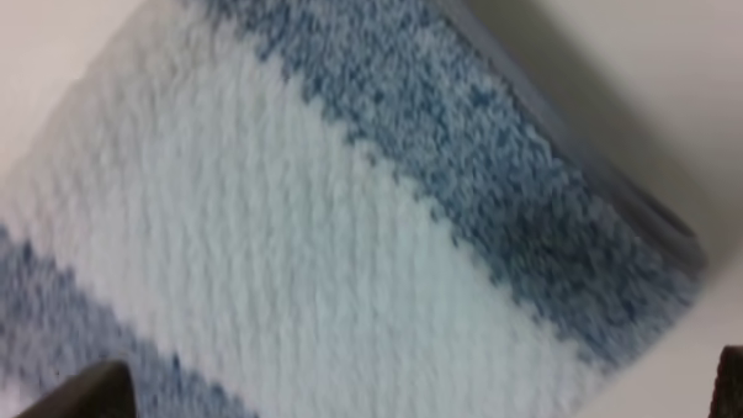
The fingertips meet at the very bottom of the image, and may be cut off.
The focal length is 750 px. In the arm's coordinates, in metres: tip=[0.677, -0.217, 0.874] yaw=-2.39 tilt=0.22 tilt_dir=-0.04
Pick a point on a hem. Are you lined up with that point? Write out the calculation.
Hem: at (532, 98)
Spot straight below the gripper: (447, 239)
Offset right in the picture ~ 0.022 m
Offset up in the picture ~ 0.041 m
Picture right, in the arm's axes = (cos(yaw), sin(yaw)) = (cos(-2.39), sin(-2.39)) = (-0.731, -0.683)
Picture up, in the arm's axes = (-sin(yaw), cos(yaw)) = (0.683, -0.731)
Move = offset right * picture right + offset up * picture up = 0.022 * (-0.731, -0.683) + 0.041 * (0.683, -0.731) = (0.012, -0.045) m
New position = tip + move = (0.677, -0.217) + (0.012, -0.045) = (0.689, -0.262) m
Length of the move = sqrt(0.012**2 + (-0.045)**2) = 0.047 m
Lined up (within 0.02 m)? 0.047 >= 0.02, so no
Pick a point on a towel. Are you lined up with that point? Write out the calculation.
Towel: at (334, 268)
Spot straight below the gripper: (447, 239)
Offset right in the picture ~ -0.034 m
Offset up in the picture ~ -0.011 m
Picture right, in the arm's axes = (cos(yaw), sin(yaw)) = (cos(-2.39), sin(-2.39)) = (-0.731, -0.683)
Picture up, in the arm's axes = (-sin(yaw), cos(yaw)) = (0.683, -0.731)
Move = offset right * picture right + offset up * picture up = -0.034 * (-0.731, -0.683) + (-0.011) * (0.683, -0.731) = (0.017, 0.031) m
New position = tip + move = (0.677, -0.217) + (0.017, 0.031) = (0.694, -0.186) m
Length of the move = sqrt(0.017**2 + 0.031**2) = 0.035 m
Lined up (within 0.02 m)? 0.035 >= 0.02, so no
